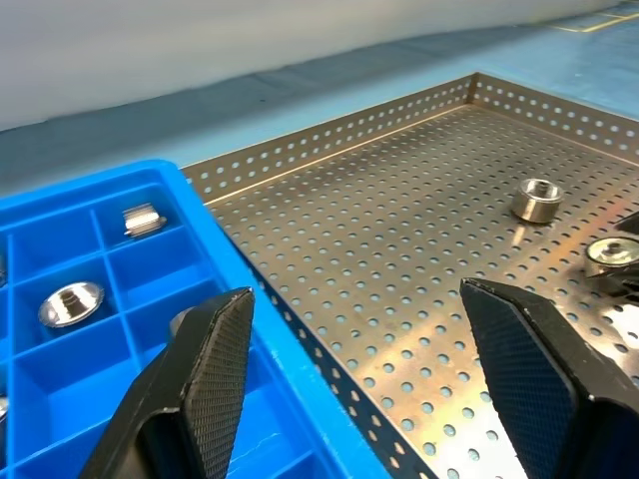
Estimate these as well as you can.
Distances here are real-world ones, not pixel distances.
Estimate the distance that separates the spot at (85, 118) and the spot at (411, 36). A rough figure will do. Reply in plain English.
The spot at (85, 118) and the spot at (411, 36) are 62 cm apart.
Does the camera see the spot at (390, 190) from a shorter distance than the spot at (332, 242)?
No
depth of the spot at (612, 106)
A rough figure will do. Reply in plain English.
The spot at (612, 106) lies at roughly 52 cm from the camera.
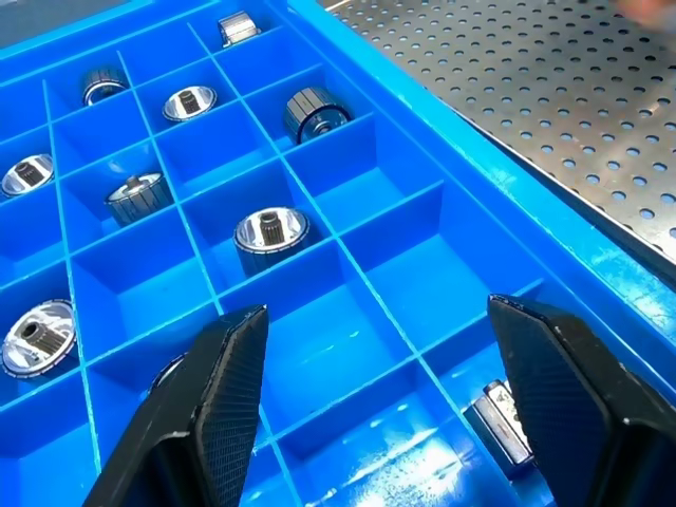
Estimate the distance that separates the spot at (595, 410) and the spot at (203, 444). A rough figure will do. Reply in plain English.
The spot at (595, 410) and the spot at (203, 444) are 6 cm apart.
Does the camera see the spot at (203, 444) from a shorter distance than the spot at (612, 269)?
Yes
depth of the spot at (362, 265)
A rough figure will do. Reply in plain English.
The spot at (362, 265) lies at roughly 18 cm from the camera.
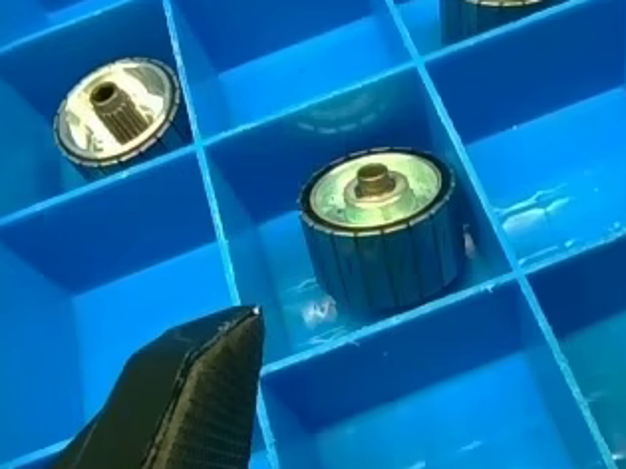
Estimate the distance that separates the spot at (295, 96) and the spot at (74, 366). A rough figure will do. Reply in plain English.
The spot at (295, 96) and the spot at (74, 366) are 9 cm apart.
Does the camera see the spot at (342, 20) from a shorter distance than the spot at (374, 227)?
No
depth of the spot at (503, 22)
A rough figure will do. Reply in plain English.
The spot at (503, 22) lies at roughly 18 cm from the camera.
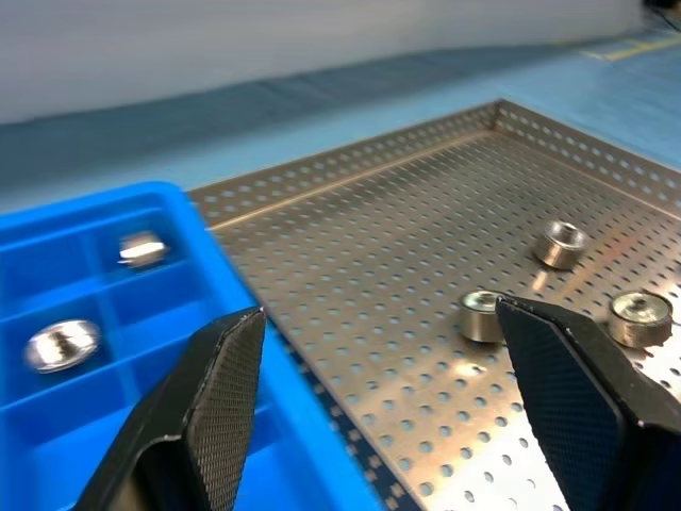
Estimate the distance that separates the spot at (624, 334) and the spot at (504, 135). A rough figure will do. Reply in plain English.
The spot at (624, 334) and the spot at (504, 135) are 32 cm apart.
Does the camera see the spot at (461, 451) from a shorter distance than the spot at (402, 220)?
Yes
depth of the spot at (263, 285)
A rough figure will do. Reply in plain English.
The spot at (263, 285) lies at roughly 31 cm from the camera.
